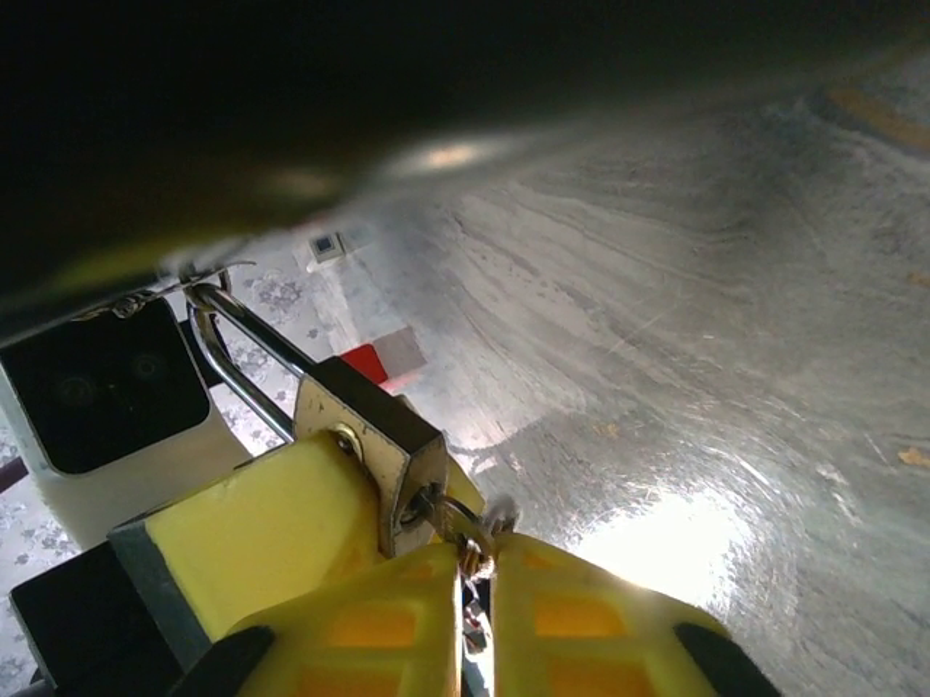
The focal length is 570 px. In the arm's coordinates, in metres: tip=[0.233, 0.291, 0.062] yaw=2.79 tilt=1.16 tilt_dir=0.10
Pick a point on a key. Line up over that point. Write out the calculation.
Key: pixel (468, 545)
Spot straight below the gripper: (688, 456)
Gap right in the image: about 0.000 m
Gap up in the image: about 0.009 m (measured in the arm's xy plane; from this camera angle, the point appears below the landing spot)
Image right, in the arm's axes = (cos(yaw), sin(yaw)) = (cos(2.79), sin(2.79)) = (-0.939, 0.344)
Image up, in the arm's axes = (-sin(yaw), cos(yaw)) = (-0.344, -0.939)
Move = gap right * image right + gap up * image up = 0.000 * (-0.939, 0.344) + 0.009 * (-0.344, -0.939) = (-0.003, -0.008) m
Target = tip + move = (0.233, 0.291) + (-0.003, -0.008) = (0.230, 0.283) m
Distance to move = sqrt((-0.003)^2 + (-0.008)^2) = 0.009 m
Lined up before moving (within 0.02 m)? 0.009 < 0.02, so yes
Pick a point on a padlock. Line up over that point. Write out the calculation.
Padlock: pixel (366, 433)
Spot straight below the gripper: (688, 456)
Gap right in the image: about -0.020 m
Gap up in the image: about 0.017 m
Image right, in the arm's axes = (cos(yaw), sin(yaw)) = (cos(2.79), sin(2.79)) = (-0.939, 0.344)
Image up, in the arm's axes = (-sin(yaw), cos(yaw)) = (-0.344, -0.939)
Move = gap right * image right + gap up * image up = -0.020 * (-0.939, 0.344) + 0.017 * (-0.344, -0.939) = (0.013, -0.023) m
Target = tip + move = (0.233, 0.291) + (0.013, -0.023) = (0.246, 0.268) m
Distance to move = sqrt(0.013^2 + (-0.023)^2) = 0.026 m
Lined up before moving (within 0.02 m)? 0.026 >= 0.02, so no
